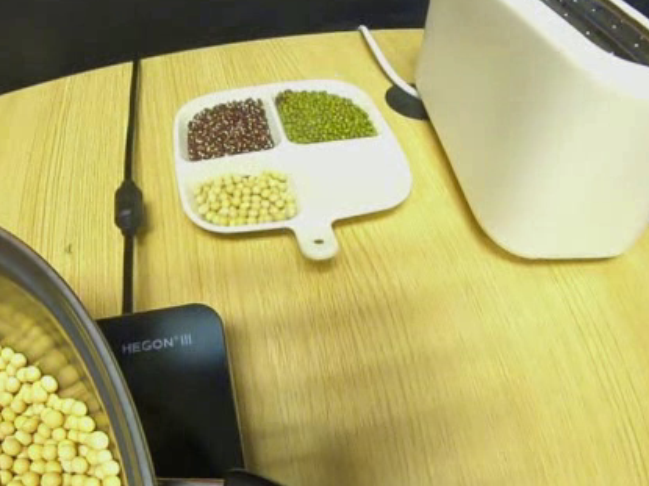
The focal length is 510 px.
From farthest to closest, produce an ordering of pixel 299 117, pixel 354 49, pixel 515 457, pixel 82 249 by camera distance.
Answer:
pixel 354 49, pixel 299 117, pixel 82 249, pixel 515 457

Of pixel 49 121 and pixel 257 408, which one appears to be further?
pixel 49 121

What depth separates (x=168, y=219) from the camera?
32.0cm

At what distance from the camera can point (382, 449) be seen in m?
0.224

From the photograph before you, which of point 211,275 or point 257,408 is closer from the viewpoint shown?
point 257,408

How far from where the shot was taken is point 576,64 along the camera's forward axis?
0.194 metres

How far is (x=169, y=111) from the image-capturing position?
40.1cm

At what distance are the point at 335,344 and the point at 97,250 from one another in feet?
0.563

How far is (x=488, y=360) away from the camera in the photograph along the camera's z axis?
0.256 meters

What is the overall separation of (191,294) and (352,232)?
108mm

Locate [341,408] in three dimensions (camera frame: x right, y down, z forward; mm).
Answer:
(11, 93, 238)

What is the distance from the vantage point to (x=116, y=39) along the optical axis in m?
0.479

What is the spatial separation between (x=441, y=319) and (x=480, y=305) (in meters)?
0.027

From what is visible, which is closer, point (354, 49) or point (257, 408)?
point (257, 408)

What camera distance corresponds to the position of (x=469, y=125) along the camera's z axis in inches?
11.88

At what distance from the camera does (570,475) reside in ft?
0.701

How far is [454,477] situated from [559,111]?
203 mm

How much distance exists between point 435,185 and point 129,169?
0.723 ft

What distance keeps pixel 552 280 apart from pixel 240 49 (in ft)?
1.237

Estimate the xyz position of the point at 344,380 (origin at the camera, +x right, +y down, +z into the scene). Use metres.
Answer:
(0.012, 0.079, 0.248)

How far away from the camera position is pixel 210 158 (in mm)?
339

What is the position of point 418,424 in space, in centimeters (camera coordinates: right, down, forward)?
(5.0, 10.0, 23.3)

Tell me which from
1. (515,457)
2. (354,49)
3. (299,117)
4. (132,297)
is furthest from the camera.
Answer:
(354,49)
